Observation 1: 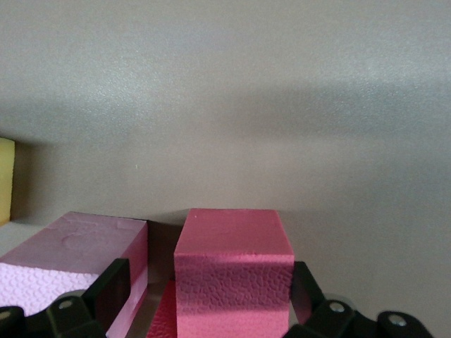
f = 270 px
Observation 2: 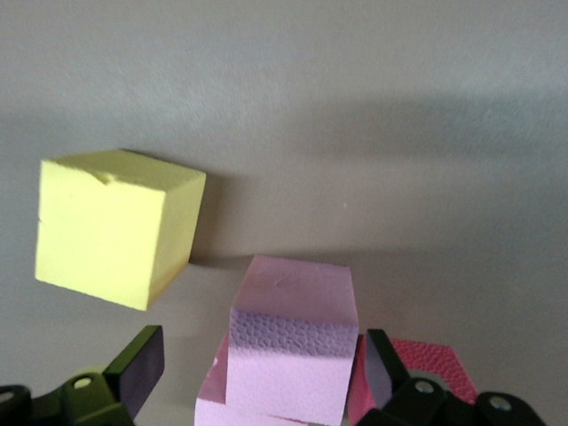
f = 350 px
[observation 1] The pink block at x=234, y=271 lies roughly three centimetres from the fingertips.
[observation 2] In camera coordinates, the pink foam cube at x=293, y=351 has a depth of sixteen centimetres.
